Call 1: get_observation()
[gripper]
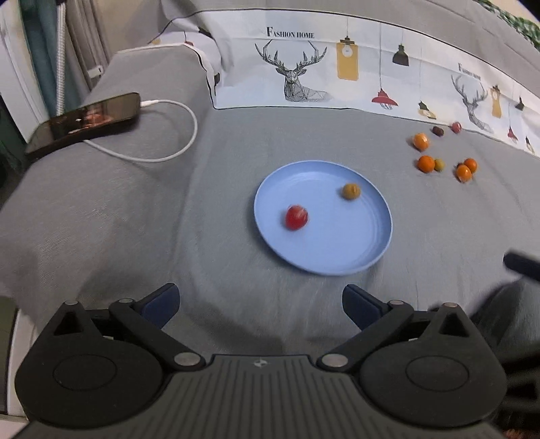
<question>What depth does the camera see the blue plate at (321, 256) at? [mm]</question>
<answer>320 mm.</answer>
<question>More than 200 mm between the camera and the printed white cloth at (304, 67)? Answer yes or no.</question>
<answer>Yes.</answer>
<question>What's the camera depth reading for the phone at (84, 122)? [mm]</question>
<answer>227 mm.</answer>
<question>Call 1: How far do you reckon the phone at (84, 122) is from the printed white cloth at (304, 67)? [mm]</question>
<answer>549 mm.</answer>
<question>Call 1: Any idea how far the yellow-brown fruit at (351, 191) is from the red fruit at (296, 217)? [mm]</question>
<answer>103 mm.</answer>
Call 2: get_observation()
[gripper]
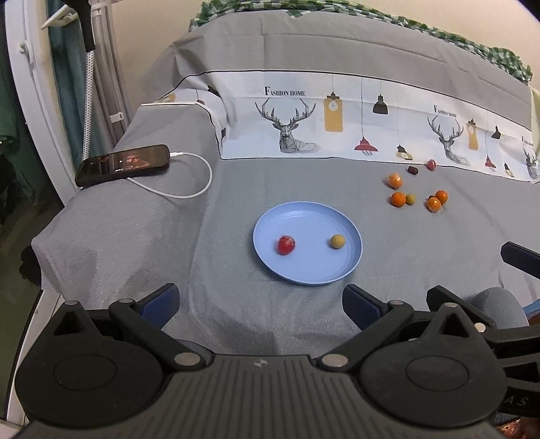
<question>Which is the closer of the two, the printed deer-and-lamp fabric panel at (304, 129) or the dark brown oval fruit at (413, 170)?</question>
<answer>The dark brown oval fruit.</answer>
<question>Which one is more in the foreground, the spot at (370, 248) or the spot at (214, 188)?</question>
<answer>The spot at (370, 248).</answer>
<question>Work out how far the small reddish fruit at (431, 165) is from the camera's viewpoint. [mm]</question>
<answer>646 mm.</answer>
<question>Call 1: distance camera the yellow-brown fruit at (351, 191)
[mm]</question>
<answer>360 mm.</answer>
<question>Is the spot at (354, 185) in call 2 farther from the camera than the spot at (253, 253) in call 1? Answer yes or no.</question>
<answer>Yes.</answer>
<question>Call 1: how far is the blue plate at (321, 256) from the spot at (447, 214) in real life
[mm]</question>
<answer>268 mm.</answer>
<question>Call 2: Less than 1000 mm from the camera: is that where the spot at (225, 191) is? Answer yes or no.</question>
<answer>Yes.</answer>
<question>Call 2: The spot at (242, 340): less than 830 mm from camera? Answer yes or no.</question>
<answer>Yes.</answer>
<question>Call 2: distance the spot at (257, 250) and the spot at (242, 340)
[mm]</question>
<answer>156 mm.</answer>
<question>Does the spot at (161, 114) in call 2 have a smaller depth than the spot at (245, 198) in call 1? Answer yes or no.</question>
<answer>No.</answer>
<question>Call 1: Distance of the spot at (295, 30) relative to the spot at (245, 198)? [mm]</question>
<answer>499 mm.</answer>
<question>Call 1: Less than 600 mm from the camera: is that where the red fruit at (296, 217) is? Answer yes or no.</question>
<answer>Yes.</answer>
